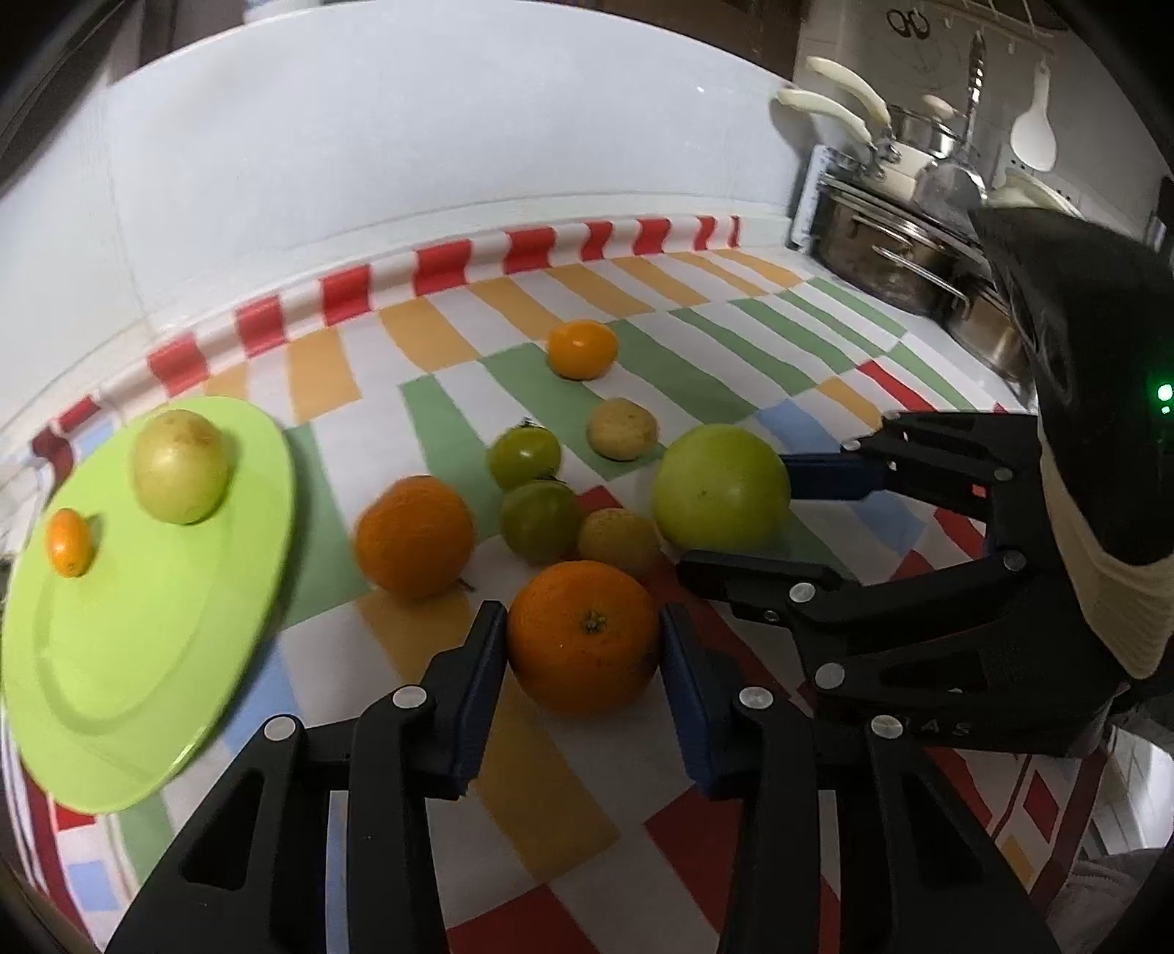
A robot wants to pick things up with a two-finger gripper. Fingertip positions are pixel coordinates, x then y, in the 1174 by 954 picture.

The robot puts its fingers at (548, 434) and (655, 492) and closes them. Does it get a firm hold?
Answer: No

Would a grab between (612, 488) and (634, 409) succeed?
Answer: Yes

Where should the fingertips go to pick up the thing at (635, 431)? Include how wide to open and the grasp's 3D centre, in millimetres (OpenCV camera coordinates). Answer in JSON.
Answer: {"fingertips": [[544, 418], [699, 468]], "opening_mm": 74, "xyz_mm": [17, -25, 197]}

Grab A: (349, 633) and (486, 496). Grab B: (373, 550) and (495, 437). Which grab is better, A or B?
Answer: A

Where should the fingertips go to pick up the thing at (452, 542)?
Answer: [[341, 574], [505, 539]]

